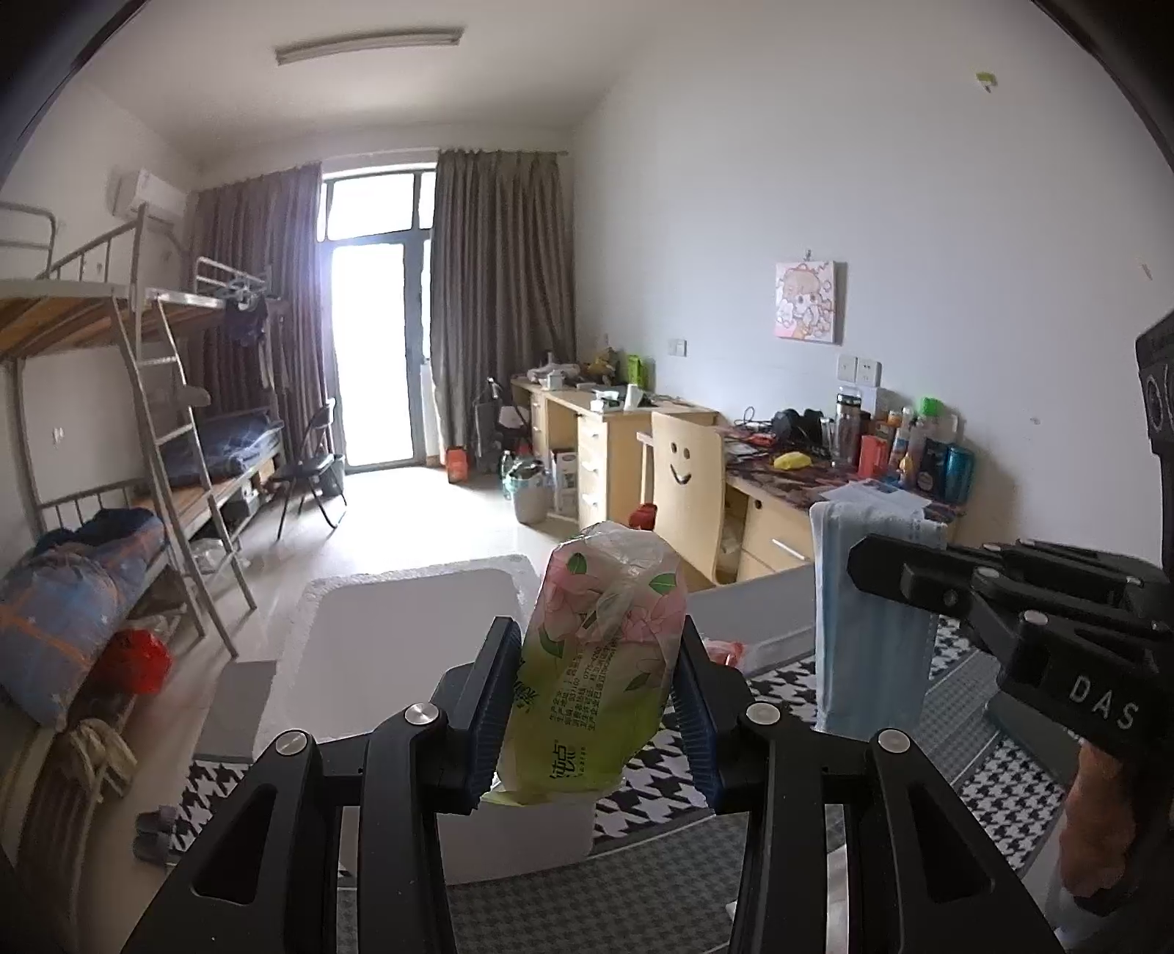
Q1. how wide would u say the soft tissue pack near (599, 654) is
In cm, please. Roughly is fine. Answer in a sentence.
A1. A grasp on the soft tissue pack near (599, 654) requires a jaw opening of about 4 cm.

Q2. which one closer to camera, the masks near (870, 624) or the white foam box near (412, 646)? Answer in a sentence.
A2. For the masks near (870, 624) versus the white foam box near (412, 646), closer to the camera is the masks.

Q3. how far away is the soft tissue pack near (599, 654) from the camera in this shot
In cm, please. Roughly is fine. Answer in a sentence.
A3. In camera coordinates, the soft tissue pack near (599, 654) has a depth of 10 cm.

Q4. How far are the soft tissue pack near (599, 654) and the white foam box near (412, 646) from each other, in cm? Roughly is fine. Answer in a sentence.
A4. The distance of the soft tissue pack near (599, 654) from the white foam box near (412, 646) is about 26 cm.

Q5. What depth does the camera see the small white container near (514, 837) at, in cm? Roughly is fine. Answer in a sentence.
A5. The small white container near (514, 837) lies at roughly 21 cm from the camera.

